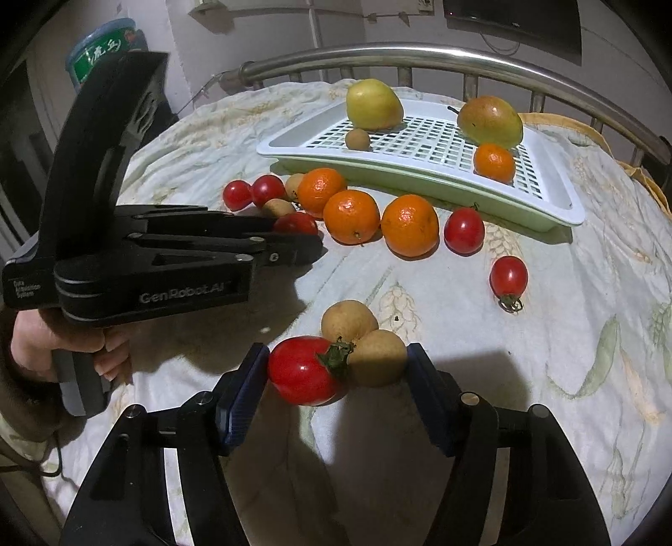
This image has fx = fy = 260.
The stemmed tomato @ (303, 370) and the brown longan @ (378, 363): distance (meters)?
0.030 m
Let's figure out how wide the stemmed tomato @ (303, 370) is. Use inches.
1.3 in
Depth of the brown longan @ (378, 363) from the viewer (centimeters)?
10.1 cm
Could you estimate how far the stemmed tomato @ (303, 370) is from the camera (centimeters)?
9.6 cm
